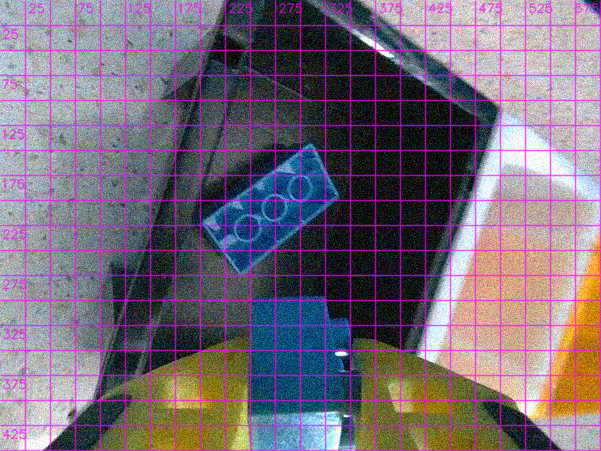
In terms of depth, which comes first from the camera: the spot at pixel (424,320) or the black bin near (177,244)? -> The black bin near (177,244), by the look of it.
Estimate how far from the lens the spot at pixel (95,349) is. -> Somewhere near 170 millimeters.
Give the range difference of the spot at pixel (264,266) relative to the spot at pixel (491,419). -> It's 143 millimeters deeper.
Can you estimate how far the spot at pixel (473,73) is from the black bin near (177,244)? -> Around 244 millimeters.
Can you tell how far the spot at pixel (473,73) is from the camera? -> Somewhere near 254 millimeters.
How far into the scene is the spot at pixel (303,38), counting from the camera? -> It's roughly 132 millimeters from the lens.
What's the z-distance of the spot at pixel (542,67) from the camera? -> Roughly 288 millimeters.
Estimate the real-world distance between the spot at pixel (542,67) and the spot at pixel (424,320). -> The distance is about 253 millimeters.
